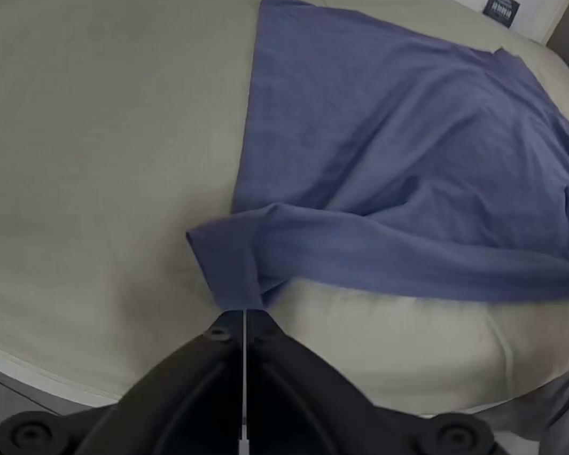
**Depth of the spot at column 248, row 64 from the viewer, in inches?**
11.3 inches or so.

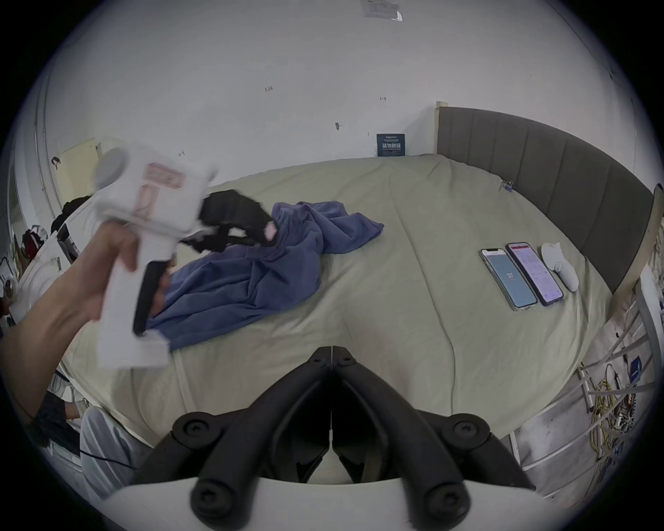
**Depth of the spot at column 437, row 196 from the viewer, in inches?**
18.9 inches or so.

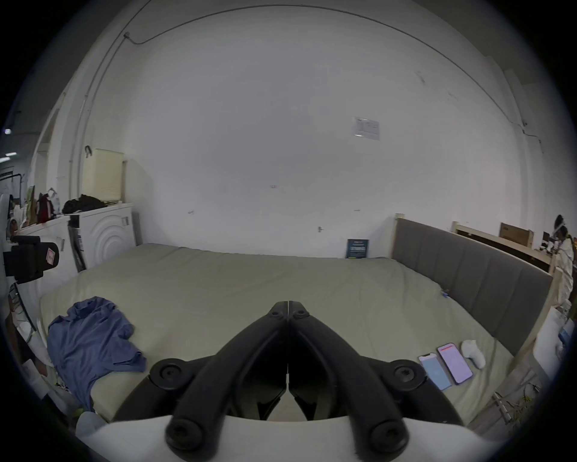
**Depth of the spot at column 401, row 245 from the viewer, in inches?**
40.1 inches or so.

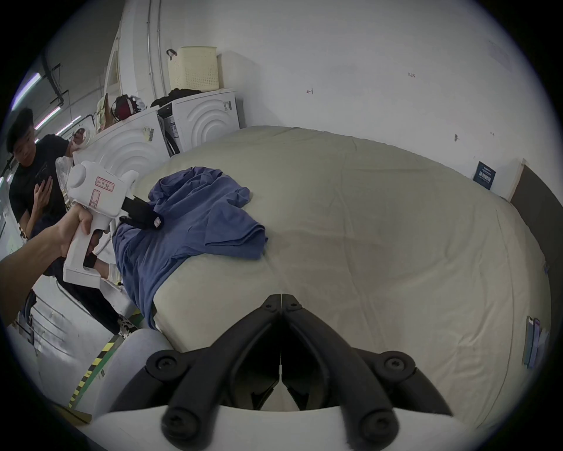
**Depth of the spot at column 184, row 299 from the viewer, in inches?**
8.2 inches or so.

